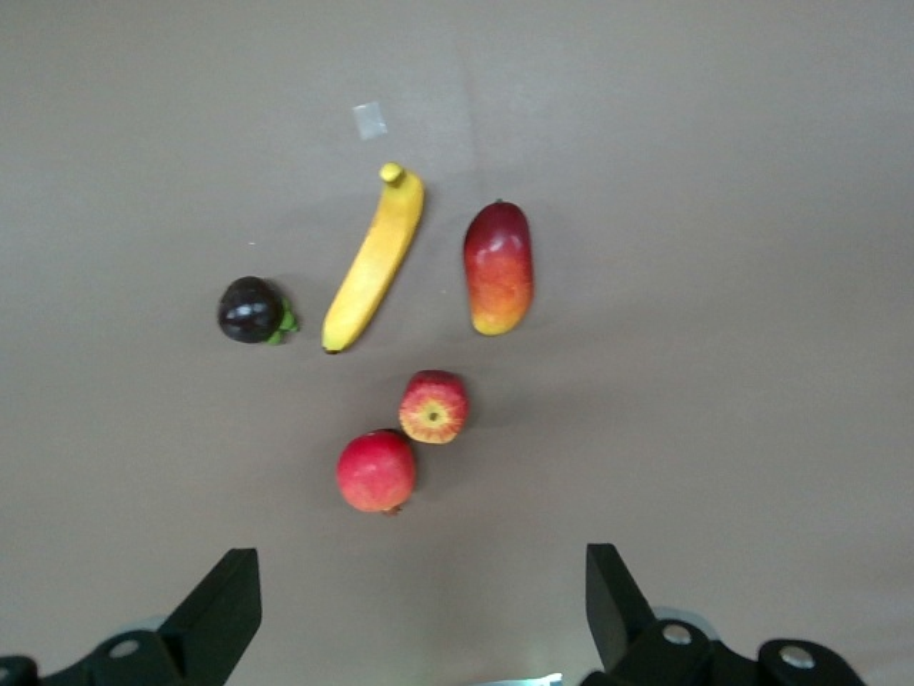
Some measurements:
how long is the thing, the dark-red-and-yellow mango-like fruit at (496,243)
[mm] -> 117
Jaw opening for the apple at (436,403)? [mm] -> 63
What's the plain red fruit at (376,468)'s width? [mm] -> 76
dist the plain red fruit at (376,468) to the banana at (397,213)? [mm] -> 238
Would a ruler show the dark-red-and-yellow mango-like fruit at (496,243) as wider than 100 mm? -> no
